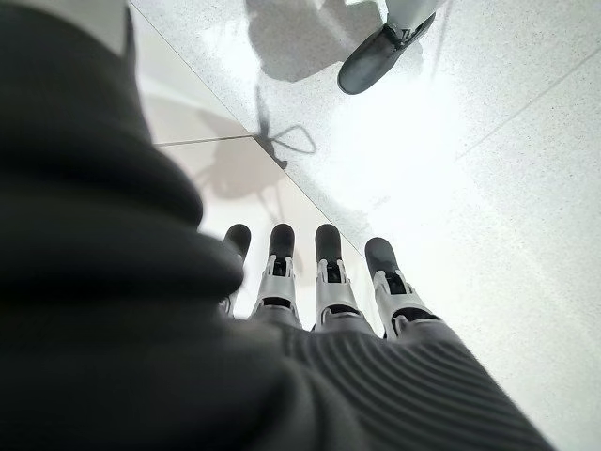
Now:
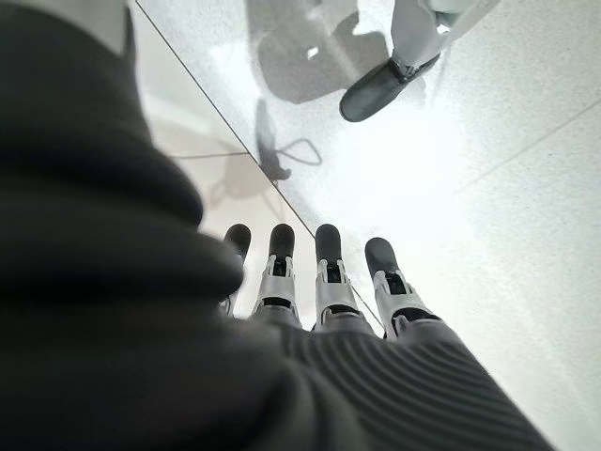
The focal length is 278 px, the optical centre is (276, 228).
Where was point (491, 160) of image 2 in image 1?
[494, 119]
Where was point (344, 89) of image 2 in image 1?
[341, 62]
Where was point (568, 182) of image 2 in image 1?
[573, 134]
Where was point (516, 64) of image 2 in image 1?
[513, 18]
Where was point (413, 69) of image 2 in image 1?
[410, 32]
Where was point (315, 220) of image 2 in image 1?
[320, 197]
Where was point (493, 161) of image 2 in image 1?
[496, 119]
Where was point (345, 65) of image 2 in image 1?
[339, 36]
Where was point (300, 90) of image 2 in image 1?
[297, 67]
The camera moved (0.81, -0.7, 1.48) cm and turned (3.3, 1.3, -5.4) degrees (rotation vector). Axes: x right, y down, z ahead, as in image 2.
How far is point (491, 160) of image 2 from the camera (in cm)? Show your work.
Same point in image 1: (494, 119)
Lens distortion: small
With the camera's turn undone = (494, 119) rotated by (-3.3, -1.3, 5.4) degrees = (488, 159)
Parallax in x = 488 − 491 = -3 px, too small to triangulate
Estimated depth ≈ 51.8 cm
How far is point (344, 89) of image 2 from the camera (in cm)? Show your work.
Same point in image 1: (341, 62)
Lens distortion: small
With the camera's turn undone = (341, 62) rotated by (-3.3, -1.3, 5.4) degrees = (346, 90)
Parallax in x = 346 − 344 = 2 px, too small to triangulate
Estimated depth ≈ 54.0 cm
